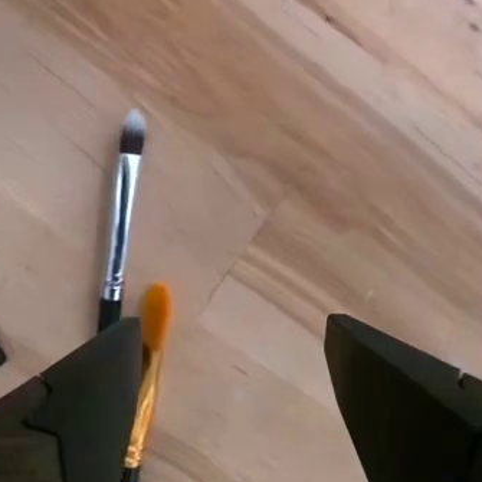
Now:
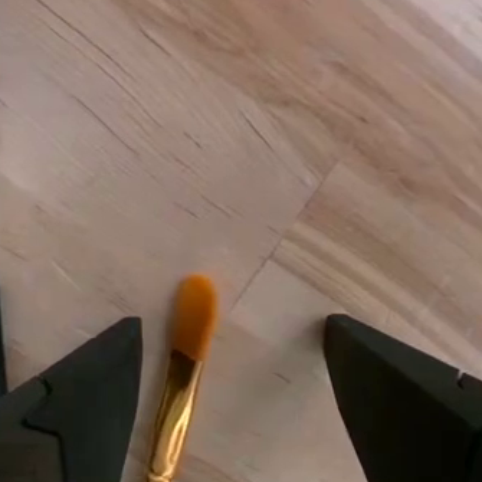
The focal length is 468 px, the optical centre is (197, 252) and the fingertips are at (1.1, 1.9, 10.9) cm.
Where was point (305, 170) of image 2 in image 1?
[257, 206]
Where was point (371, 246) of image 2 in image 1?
[310, 266]
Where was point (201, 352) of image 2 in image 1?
[159, 343]
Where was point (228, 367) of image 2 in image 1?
[192, 359]
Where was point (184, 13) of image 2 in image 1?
[164, 85]
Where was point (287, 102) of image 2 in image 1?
[243, 154]
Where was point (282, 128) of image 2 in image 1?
[240, 173]
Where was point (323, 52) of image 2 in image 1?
[273, 117]
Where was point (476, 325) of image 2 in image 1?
[396, 331]
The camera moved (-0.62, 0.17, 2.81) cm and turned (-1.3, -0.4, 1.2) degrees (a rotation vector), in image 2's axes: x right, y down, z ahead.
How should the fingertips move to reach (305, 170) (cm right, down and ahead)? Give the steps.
Same point in image 1: (257, 206)
Lens distortion: small
Corrected for the turn = (257, 206) rotated by (1.3, 0.4, -1.2) degrees = (259, 194)
Shift in x = 259 − 305 = -46 px
Pixels from centre = 259 − 197 = 62 px
Depth = (focal length × move right − pixels from centre × move ahead) / shift = (468 × (-0.62) − 62 × 2.81) / (-46) = (-290.16 − 174.22) / (-46) = -464.38 / (-46) = 10.1 cm
Right of the camera = (x − centre x) × depth / focal length = (305 − 197) × 10.1 / 468 = 2.3 cm
Down from the camera = (y − centre y) × depth / focal length = (170 − 252) × 10.1 / 468 = -1.8 cm
From the fingertips = (right, down, depth) − fingertips = (2.3, -1.8, 10.1) − (1.1, 1.9, 10.9) = (1.2, -3.7, -0.8) cm
Would closing now pinch that exact spot? no
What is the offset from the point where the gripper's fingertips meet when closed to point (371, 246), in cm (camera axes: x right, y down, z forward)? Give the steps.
Same point in image 1: (310, 266)
Lens distortion: small
Corrected for the turn = (310, 266) rotated by (1.3, 0.4, -1.2) degrees = (314, 253)
Shift in x = 314 − 371 = -57 px
Pixels from centre = 314 − 197 = 117 px
Depth = (focal length × move right − pixels from centre × move ahead) / shift = (468 × (-0.62) − 117 × 2.81) / (-57) = (-290.16 − 328.77) / (-57) = -618.93 / (-57) = 10.9 cm
Right of the camera = (x − centre x) × depth / focal length = (371 − 197) × 10.9 / 468 = 4.1 cm
Down from the camera = (y − centre y) × depth / focal length = (246 − 252) × 10.9 / 468 = -0.1 cm
From the fingertips = (right, down, depth) − fingertips = (4.1, -0.1, 10.9) − (1.1, 1.9, 10.9) = (3.0, -2.0, 0.0) cm
Would closing now pinch that exact spot? no
